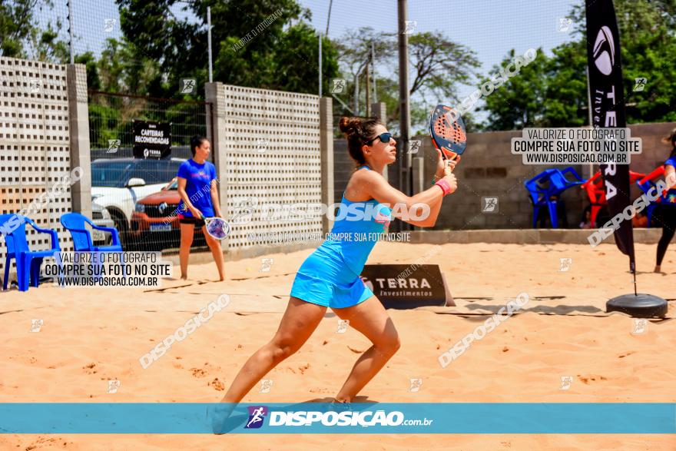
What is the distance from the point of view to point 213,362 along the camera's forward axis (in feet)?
17.5

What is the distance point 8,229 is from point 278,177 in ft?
19.5

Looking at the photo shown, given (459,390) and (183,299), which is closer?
(459,390)

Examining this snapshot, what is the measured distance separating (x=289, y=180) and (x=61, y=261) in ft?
18.6

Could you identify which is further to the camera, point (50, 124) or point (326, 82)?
point (326, 82)

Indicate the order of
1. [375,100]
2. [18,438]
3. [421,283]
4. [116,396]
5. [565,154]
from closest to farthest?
1. [18,438]
2. [116,396]
3. [421,283]
4. [565,154]
5. [375,100]

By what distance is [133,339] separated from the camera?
19.4 ft

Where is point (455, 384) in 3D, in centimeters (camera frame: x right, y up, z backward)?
(78, -106, -477)

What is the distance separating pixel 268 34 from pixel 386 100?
1095 cm

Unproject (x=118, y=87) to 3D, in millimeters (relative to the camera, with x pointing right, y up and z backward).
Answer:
(-10939, 6858, -35594)

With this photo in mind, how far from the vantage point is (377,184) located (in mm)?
3883

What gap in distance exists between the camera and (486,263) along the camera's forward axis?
35.3 feet

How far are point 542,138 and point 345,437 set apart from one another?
10630mm

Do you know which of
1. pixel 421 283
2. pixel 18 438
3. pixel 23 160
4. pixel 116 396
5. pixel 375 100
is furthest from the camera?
pixel 375 100

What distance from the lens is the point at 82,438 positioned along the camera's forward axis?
12.3 feet

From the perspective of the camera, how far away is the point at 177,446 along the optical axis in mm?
3652

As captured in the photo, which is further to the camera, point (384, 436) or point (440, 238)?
point (440, 238)

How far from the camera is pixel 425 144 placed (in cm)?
1673

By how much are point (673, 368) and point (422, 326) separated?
2.15m

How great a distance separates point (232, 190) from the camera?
1269 cm

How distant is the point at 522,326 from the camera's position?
6273 millimetres

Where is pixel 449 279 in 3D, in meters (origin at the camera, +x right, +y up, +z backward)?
(1.49, -0.72, -9.56)

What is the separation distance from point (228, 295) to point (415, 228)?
8.15 metres
